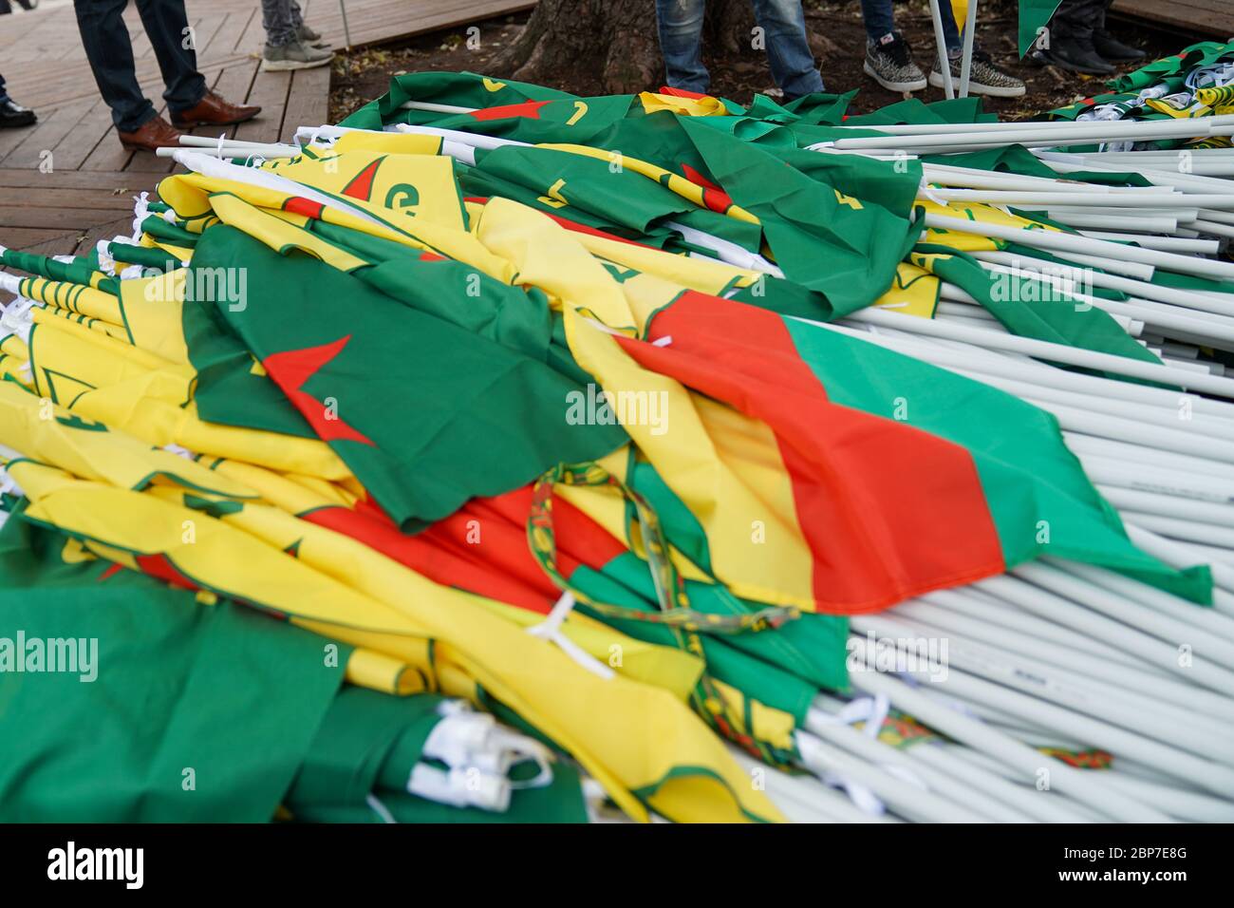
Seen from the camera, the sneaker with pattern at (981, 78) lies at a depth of 3.33 metres.
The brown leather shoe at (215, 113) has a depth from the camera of 3.13 metres.
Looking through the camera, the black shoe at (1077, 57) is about 3.46 metres away.
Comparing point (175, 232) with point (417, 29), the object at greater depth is point (417, 29).
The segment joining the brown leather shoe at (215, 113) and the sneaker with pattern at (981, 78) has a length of 2.03 metres.
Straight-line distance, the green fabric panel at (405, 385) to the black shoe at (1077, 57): 2.56 metres.
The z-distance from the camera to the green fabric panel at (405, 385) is 1.74 metres.
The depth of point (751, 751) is 1.55 metres.
